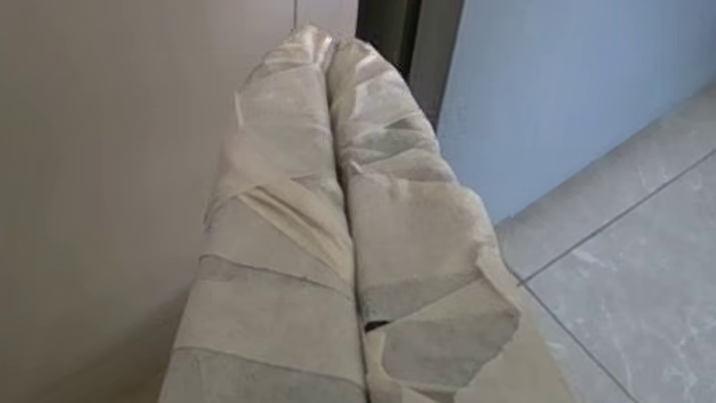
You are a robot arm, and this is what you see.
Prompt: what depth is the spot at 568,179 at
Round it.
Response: It's roughly 122 cm from the lens.

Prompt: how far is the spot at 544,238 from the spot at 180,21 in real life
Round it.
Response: Around 71 cm.

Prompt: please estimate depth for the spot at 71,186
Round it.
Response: The spot at 71,186 sits about 71 cm away.

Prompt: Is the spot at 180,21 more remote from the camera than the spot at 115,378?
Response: Nope.

